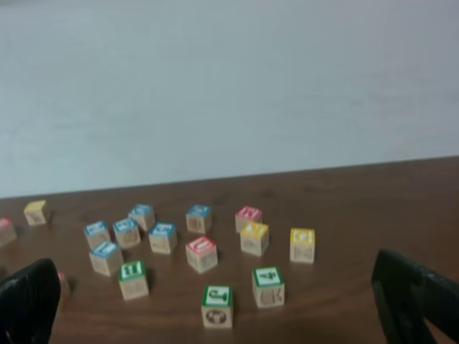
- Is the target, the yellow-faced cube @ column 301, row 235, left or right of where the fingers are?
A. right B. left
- A.
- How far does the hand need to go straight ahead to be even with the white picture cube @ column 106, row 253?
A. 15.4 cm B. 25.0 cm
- B.
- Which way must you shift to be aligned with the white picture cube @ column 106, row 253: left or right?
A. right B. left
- B.
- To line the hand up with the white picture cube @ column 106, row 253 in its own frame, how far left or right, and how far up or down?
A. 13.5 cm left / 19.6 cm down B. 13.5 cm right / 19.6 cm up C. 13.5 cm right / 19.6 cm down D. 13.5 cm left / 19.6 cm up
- A.
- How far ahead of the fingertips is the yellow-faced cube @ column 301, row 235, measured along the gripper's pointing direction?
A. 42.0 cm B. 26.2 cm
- B.
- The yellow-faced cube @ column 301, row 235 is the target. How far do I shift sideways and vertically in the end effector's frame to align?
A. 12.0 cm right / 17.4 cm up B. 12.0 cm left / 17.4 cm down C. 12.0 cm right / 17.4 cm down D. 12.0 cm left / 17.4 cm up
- C.
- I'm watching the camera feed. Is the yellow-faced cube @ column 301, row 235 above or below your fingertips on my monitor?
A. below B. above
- B.
